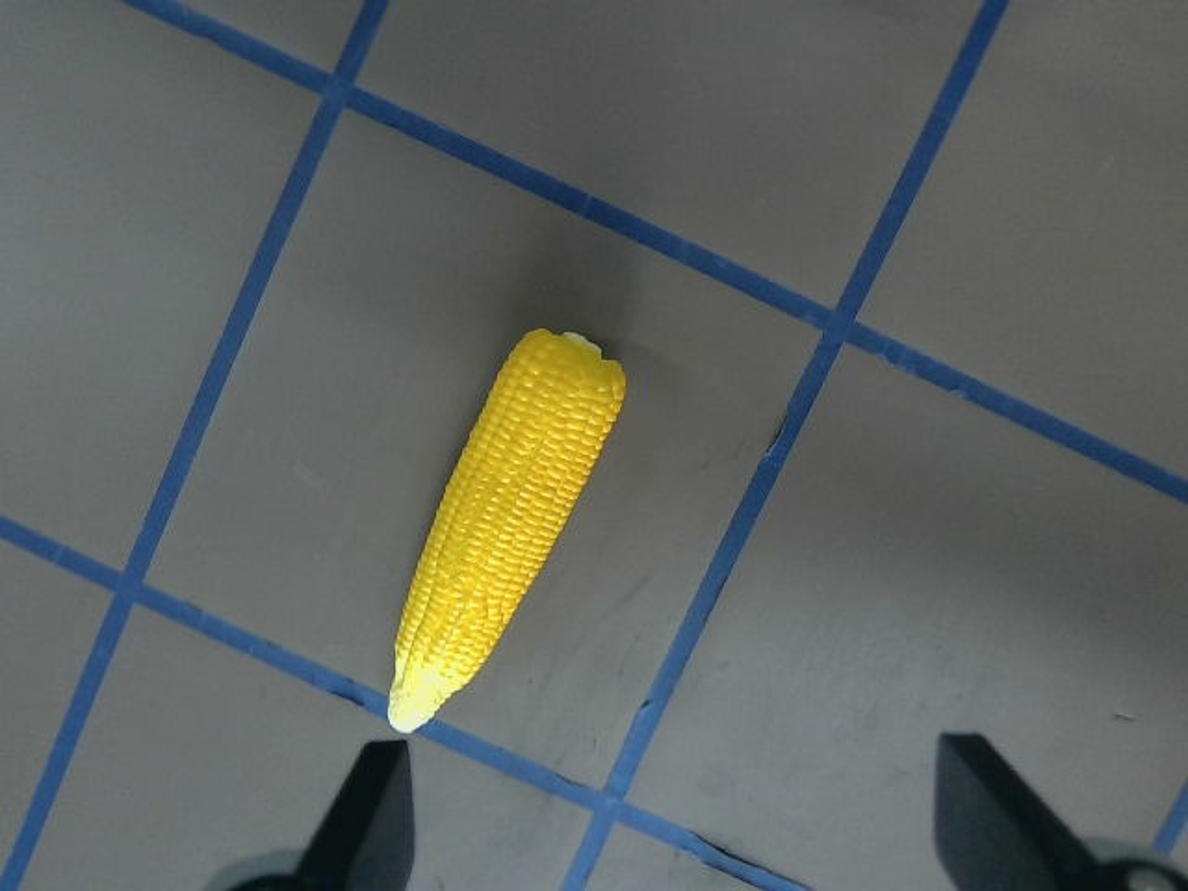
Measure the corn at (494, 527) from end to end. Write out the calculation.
Actual size: about 18.4 cm
Endpoints: (400, 730), (583, 338)
Size in the image = sqrt((583 - 400)^2 + (730 - 338)^2) = 433 px
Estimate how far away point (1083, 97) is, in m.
0.36
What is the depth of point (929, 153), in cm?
36.5
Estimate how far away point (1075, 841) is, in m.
0.11
